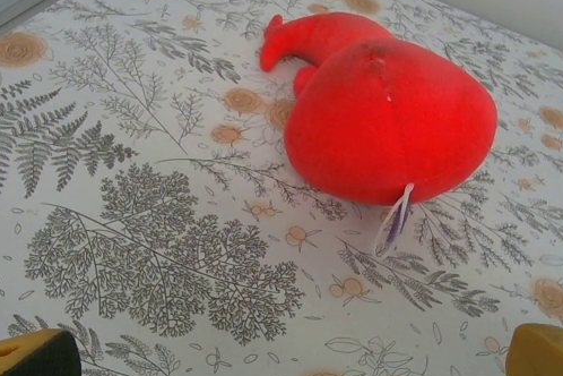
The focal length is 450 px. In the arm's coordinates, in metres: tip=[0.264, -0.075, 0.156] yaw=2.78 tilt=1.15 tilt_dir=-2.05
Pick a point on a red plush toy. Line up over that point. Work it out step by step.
Red plush toy: at (389, 120)
Where the gripper would land: below the image
Gap right in the image ≈ 0.068 m
Gap up in the image ≈ 0.145 m
Image right, in the arm's axes = (cos(yaw), sin(yaw)) = (cos(2.78), sin(2.78)) = (-0.935, 0.354)
Image up, in the arm's axes = (-sin(yaw), cos(yaw)) = (-0.354, -0.935)
Move = gap right × image right + gap up × image up = 0.068 × (-0.935, 0.354) + 0.145 × (-0.354, -0.935) = (-0.115, -0.112) m
Target = tip + move = (0.264, -0.075) + (-0.115, -0.112) = (0.149, -0.187) m
Distance to move = √((-0.115)² + (-0.112)²) = 0.161 m
Lined up to begin with (within 0.02 m)? 0.161 ≥ 0.02, so no
